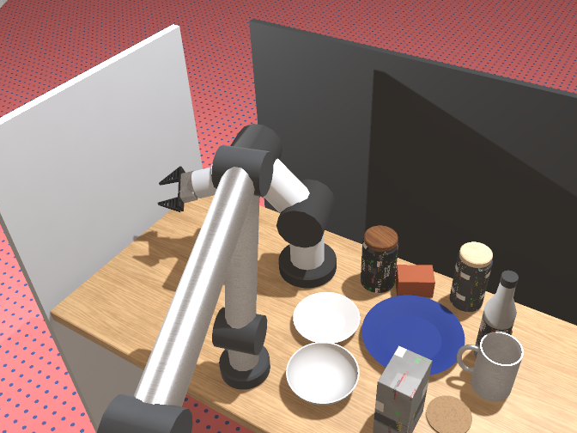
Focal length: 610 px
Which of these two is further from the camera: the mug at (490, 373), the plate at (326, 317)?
The plate is further away.
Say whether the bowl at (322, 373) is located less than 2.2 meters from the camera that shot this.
Yes
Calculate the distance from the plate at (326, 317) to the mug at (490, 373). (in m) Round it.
The distance is about 0.4 meters.
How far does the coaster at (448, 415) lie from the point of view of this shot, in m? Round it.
The depth is 1.1 meters.
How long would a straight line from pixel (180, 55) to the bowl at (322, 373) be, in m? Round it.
I'd say 0.8 meters.
